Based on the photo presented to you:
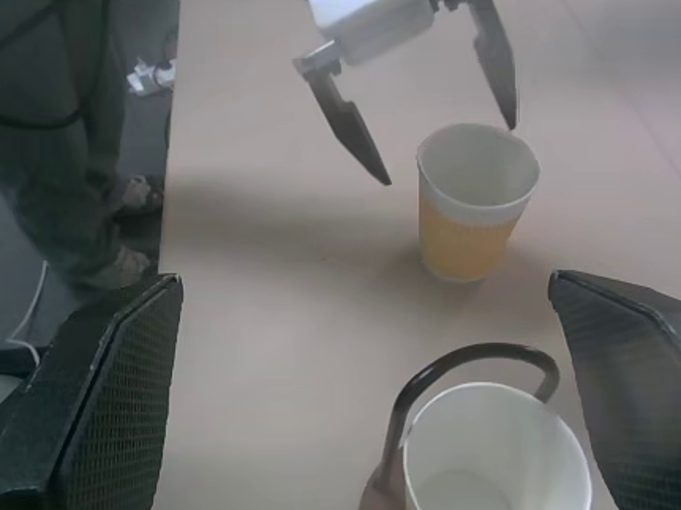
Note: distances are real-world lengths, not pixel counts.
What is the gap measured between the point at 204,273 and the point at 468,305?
17.2 cm

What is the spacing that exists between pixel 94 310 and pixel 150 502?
1.09 inches

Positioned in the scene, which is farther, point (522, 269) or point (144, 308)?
point (522, 269)

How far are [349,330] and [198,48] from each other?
1.046ft

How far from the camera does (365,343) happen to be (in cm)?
38.5

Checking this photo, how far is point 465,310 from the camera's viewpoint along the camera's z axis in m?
0.399

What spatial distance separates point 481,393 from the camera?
26.8 centimetres

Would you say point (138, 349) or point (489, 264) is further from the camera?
point (489, 264)

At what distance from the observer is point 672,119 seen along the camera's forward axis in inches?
20.13

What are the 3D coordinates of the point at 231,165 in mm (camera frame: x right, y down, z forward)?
(-83, -68, 471)

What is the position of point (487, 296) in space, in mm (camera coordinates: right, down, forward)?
(93, 26, 406)

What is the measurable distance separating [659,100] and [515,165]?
8.98 inches

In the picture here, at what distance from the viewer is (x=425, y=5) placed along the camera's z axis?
0.252 meters

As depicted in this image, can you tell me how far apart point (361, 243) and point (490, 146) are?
107mm

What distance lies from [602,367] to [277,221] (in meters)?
0.361

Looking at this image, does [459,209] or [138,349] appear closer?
[138,349]

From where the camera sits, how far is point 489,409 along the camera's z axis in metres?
0.277

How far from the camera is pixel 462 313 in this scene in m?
0.398

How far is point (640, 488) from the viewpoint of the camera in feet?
0.262

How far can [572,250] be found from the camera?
1.407 feet

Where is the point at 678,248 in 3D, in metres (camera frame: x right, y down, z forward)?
(0.228, -0.004, 0.434)

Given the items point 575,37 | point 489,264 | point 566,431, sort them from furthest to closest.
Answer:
1. point 575,37
2. point 489,264
3. point 566,431

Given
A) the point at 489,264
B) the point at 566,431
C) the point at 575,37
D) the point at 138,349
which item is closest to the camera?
the point at 138,349
